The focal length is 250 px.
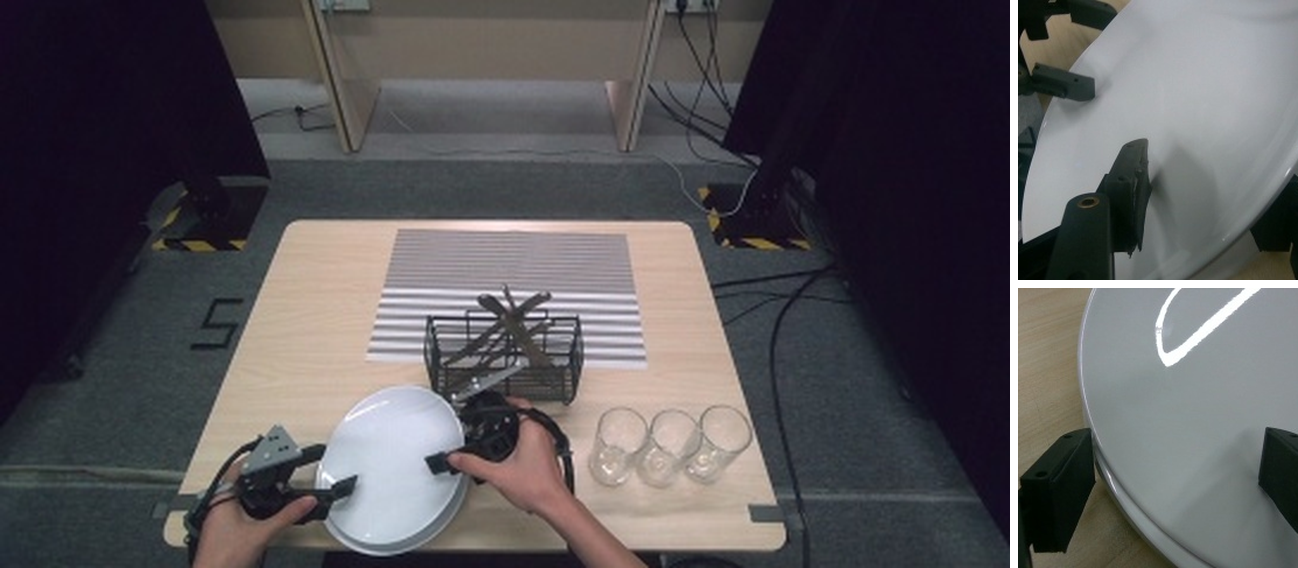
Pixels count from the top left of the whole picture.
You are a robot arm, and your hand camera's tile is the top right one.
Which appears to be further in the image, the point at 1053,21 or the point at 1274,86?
the point at 1053,21

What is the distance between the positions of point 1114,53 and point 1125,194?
153 millimetres

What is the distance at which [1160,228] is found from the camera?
0.095 metres

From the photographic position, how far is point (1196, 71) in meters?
0.138

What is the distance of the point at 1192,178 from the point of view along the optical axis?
0.327ft

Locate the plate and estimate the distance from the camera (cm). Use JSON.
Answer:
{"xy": [1201, 105], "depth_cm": 12.2}

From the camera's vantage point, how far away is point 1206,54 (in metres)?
0.137

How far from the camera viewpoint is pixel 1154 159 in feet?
0.428

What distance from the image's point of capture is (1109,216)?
6.5cm

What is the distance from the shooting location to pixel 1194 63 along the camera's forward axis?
14.3 cm

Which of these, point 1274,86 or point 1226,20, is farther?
point 1226,20

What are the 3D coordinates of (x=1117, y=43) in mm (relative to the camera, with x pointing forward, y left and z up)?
(199, 31, 75)

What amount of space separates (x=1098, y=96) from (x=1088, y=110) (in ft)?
0.043

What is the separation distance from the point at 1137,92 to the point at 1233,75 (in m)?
0.078

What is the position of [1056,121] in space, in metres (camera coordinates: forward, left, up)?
(0.204, 0.080, 0.014)

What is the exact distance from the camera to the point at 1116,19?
0.206 meters

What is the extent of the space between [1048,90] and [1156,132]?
90 millimetres

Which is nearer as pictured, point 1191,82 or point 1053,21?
point 1191,82
